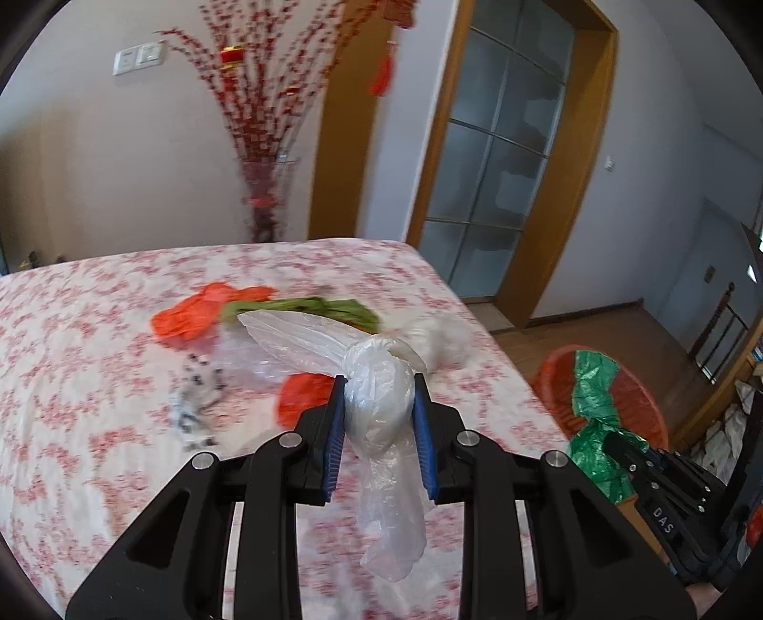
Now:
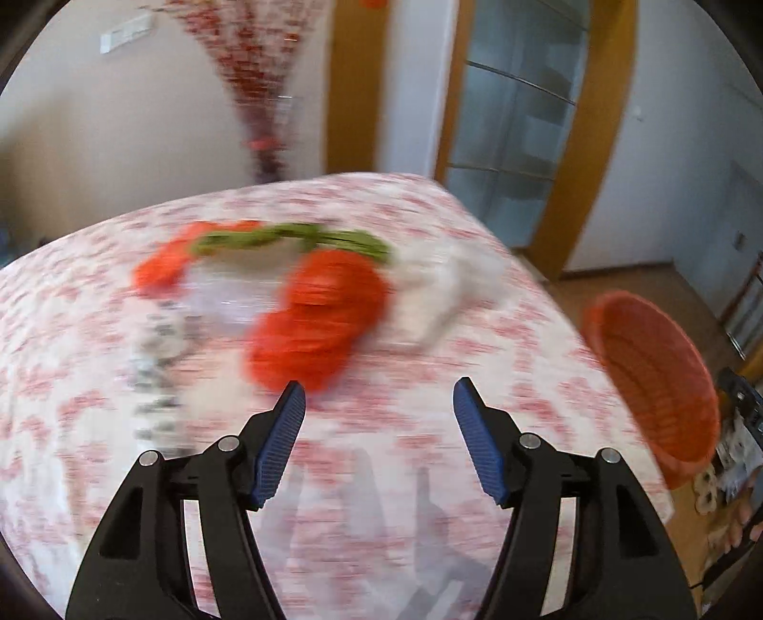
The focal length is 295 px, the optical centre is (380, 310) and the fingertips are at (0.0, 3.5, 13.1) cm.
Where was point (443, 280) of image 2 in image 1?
[422, 348]
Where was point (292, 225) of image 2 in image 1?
[305, 301]
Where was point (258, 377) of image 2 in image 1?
[282, 422]
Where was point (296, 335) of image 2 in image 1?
[314, 393]
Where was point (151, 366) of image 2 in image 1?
[190, 411]
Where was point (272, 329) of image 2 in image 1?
[293, 386]
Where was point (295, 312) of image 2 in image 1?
[314, 375]
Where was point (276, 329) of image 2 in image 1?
[297, 387]
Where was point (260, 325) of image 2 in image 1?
[284, 383]
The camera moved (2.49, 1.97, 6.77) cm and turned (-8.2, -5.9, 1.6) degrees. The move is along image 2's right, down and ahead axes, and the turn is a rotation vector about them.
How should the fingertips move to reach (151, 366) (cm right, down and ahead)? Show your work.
In image 1: (190, 411)
Lens distortion: too large to triangulate
Depth ~ 17.2 cm
Right of the camera ~ -17.5 cm
Down from the camera ~ 4.3 cm
Offset = (right, down, depth) - fingertips = (-17.5, 4.3, 17.2) - (0.0, 3.5, 13.1) = (-17.5, 0.8, 4.1) cm
Would the fingertips close on that exact spot? no
